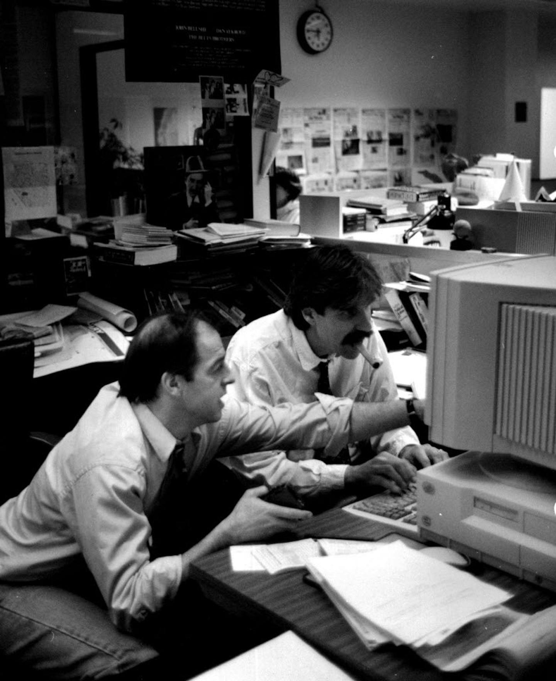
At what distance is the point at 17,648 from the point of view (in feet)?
5.33

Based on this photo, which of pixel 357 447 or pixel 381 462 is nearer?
pixel 381 462

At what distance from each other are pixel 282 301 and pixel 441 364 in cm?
243

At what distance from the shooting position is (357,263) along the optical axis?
7.84ft

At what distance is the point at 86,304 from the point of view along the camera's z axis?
11.5 feet

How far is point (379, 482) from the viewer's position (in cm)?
192

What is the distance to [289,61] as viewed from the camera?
578 cm

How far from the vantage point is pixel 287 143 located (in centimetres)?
591

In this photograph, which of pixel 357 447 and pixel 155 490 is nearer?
pixel 155 490

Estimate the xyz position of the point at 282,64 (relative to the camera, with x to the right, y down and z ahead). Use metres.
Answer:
(0.03, -1.88, 5.71)

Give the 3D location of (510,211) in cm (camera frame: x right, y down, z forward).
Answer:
(89, -49, 321)

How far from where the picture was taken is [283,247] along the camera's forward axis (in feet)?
12.3

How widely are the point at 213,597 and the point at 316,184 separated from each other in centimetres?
497

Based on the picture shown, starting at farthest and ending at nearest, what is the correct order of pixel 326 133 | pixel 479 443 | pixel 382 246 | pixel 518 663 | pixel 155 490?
pixel 326 133, pixel 382 246, pixel 155 490, pixel 479 443, pixel 518 663

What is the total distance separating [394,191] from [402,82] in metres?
2.20

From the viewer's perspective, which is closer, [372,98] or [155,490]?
[155,490]

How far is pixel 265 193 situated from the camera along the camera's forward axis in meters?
4.35

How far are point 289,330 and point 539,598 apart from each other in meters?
1.22

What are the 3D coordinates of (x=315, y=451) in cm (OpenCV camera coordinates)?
(11, 31, 237)

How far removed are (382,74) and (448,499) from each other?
18.3 ft

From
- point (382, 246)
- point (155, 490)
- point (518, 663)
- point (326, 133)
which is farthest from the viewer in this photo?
point (326, 133)

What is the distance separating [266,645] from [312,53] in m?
5.28

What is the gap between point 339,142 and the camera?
20.6 ft
